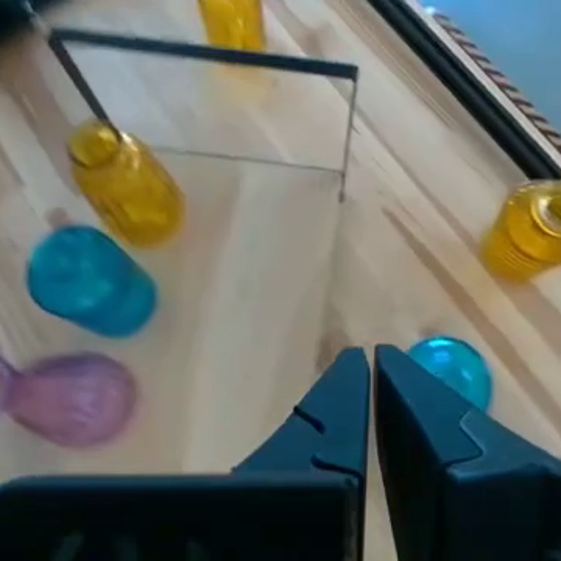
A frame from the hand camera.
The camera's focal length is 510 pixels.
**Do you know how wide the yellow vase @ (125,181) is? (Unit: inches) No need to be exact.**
Roughly 2 in

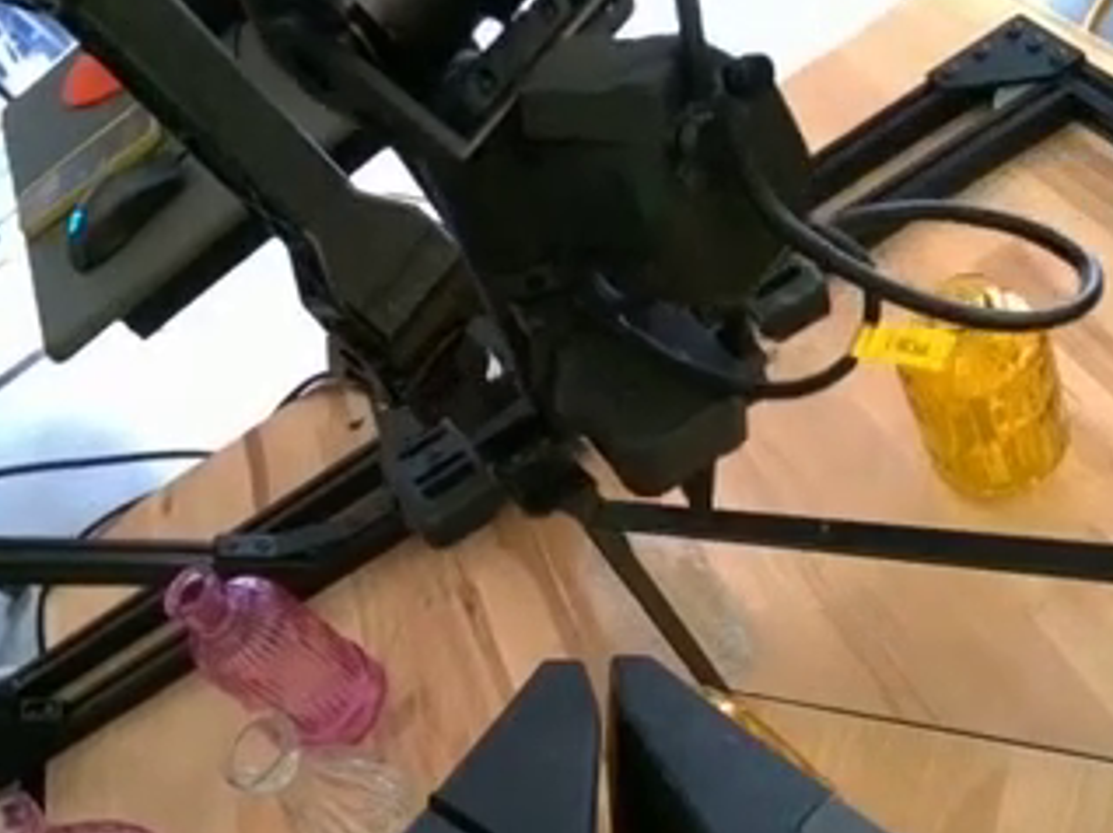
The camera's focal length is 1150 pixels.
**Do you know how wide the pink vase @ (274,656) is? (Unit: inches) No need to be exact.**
Roughly 2 in

